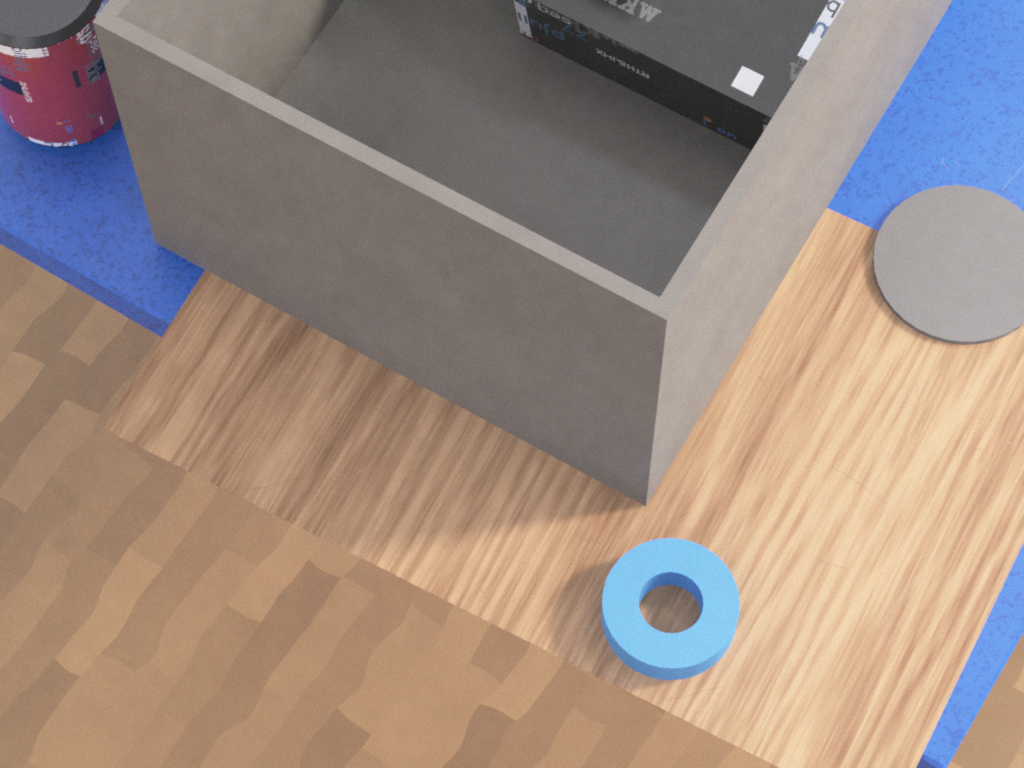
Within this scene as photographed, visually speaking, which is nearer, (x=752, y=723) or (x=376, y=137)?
(x=752, y=723)

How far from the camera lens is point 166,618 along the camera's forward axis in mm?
2274

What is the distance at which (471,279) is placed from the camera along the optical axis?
47.28 inches

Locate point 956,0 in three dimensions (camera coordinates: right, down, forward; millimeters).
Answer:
(248, -214, 1448)

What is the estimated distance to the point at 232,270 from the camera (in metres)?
1.360

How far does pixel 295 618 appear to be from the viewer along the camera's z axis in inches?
89.52

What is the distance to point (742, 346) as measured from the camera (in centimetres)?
136.0

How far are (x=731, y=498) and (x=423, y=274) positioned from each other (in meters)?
0.214

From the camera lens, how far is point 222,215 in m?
1.302

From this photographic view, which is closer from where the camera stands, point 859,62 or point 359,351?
point 859,62

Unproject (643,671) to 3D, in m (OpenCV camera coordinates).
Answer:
(0.065, 0.142, 1.283)

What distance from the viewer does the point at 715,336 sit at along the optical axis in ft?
4.147

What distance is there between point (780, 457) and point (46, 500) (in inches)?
44.59

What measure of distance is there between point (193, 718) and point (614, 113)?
3.238 feet

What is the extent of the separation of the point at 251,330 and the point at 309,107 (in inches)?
5.35

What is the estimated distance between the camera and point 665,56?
53.47 inches

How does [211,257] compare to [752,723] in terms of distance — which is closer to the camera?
[752,723]
